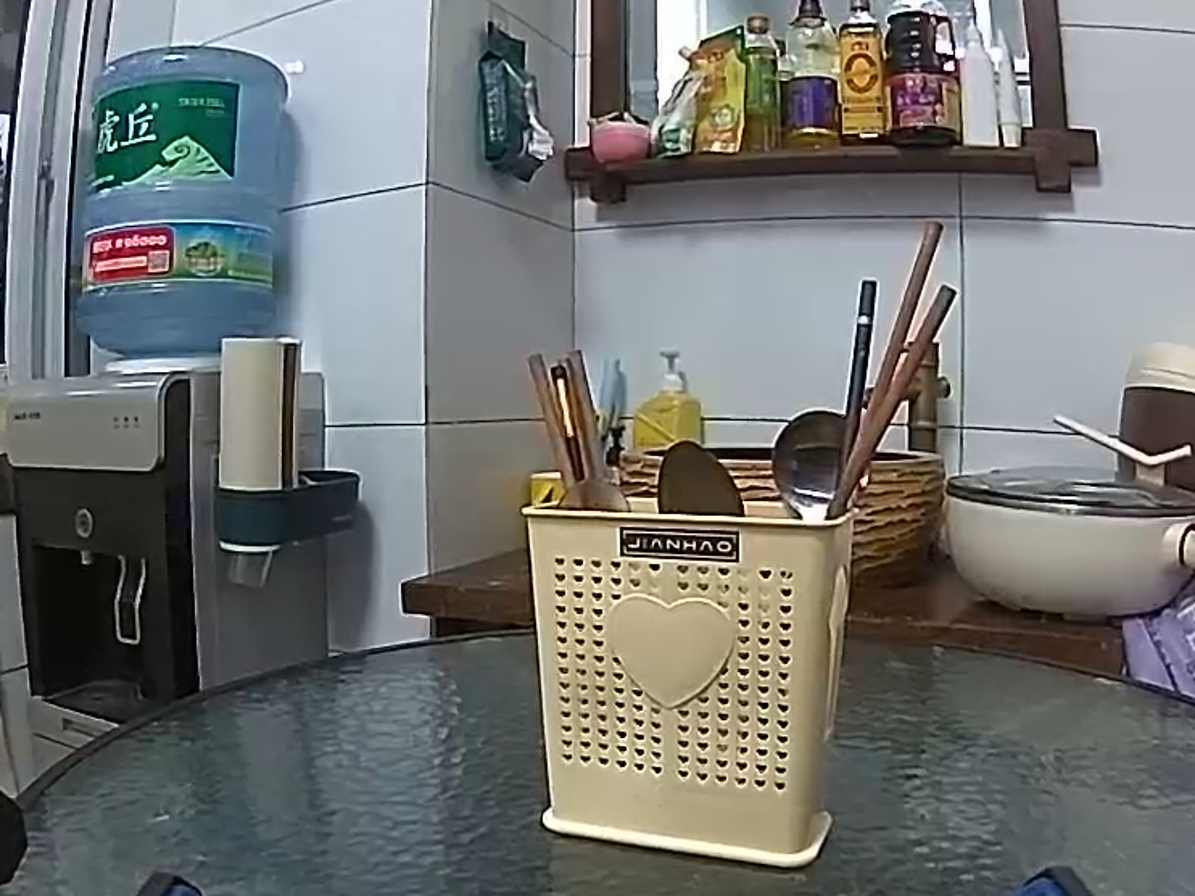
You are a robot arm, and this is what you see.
In reality, the cream perforated utensil holder is 0.13 m wide.
The distance from the camera to the wooden stick @ (880,424) comes out to 0.42 m.
distance from the cream perforated utensil holder @ (683,635) to the wooden stick @ (880,424) is roughly 0.13 m
